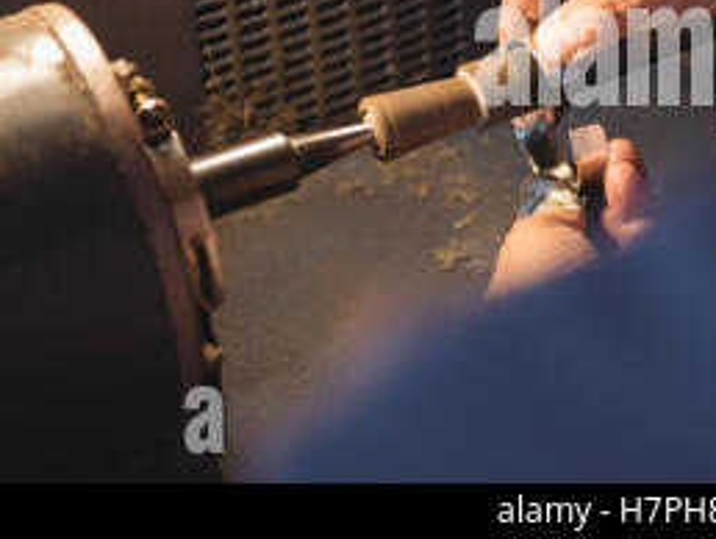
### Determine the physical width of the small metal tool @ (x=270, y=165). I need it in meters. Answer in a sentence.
Measured across, the small metal tool @ (x=270, y=165) comes to 0.024 m.

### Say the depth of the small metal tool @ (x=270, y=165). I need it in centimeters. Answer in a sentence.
The camera is separated from the small metal tool @ (x=270, y=165) by 94.9 cm.

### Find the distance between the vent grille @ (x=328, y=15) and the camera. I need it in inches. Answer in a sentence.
The vent grille @ (x=328, y=15) sits 46.7 in from the camera.

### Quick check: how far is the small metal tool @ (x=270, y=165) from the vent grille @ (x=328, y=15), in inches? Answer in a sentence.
Between the small metal tool @ (x=270, y=165) and the vent grille @ (x=328, y=15), the distance is 9.7 in.

